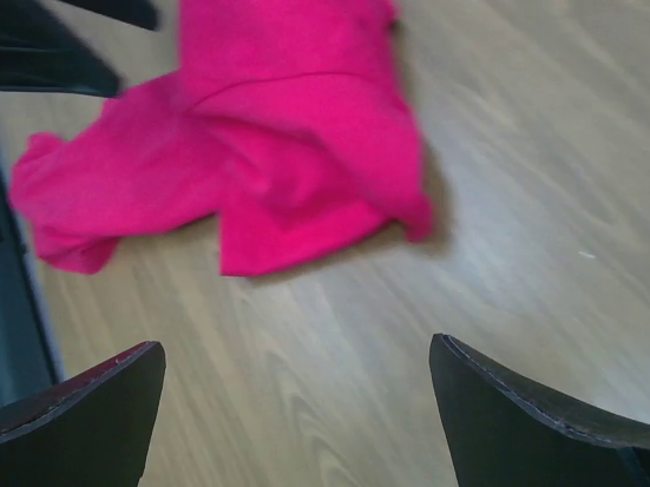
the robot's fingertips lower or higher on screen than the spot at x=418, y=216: lower
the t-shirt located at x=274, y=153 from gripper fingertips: 16 centimeters
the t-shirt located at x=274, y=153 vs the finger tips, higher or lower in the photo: higher
